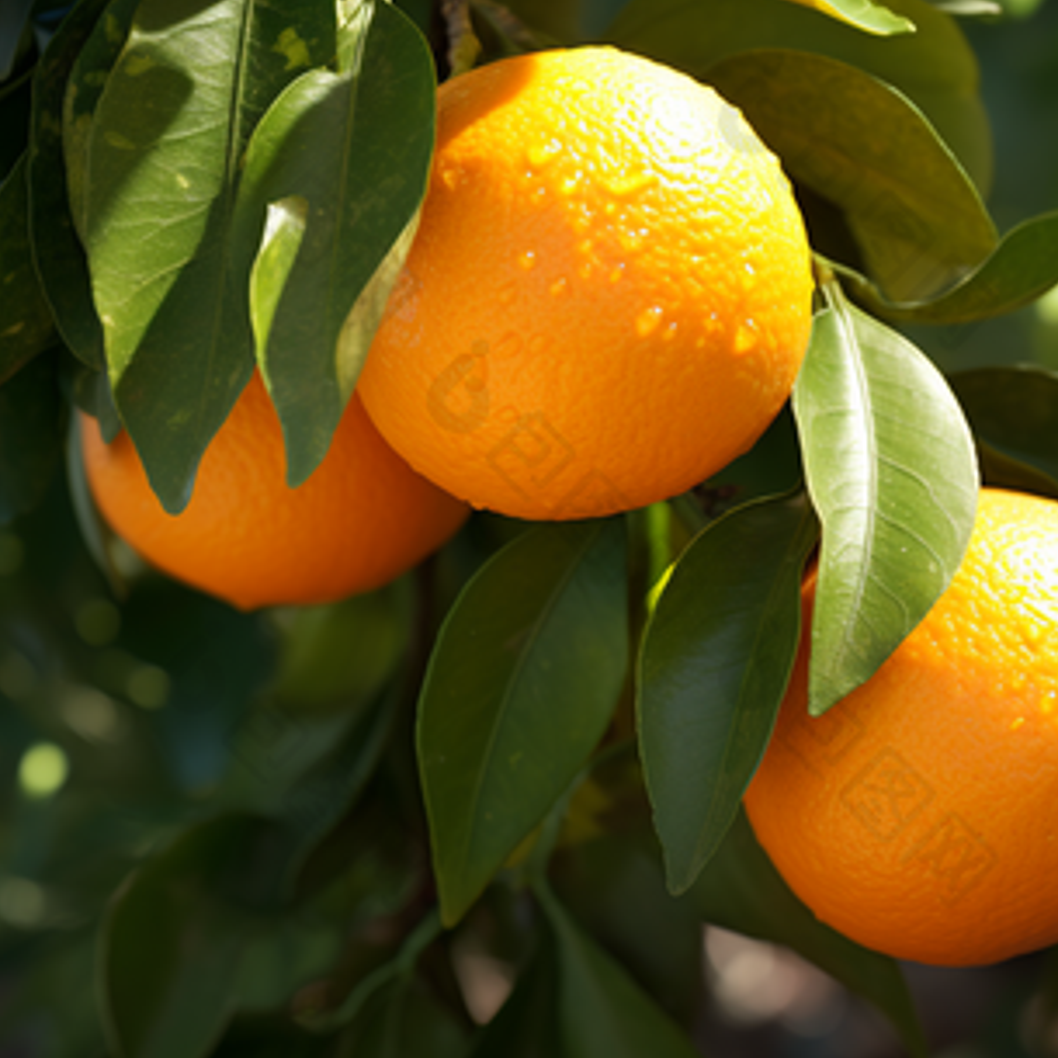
measured depth of the small green leaf @ [195, 175]: 31.5 centimetres
true width of the orange @ [591, 289]: 7.3 centimetres
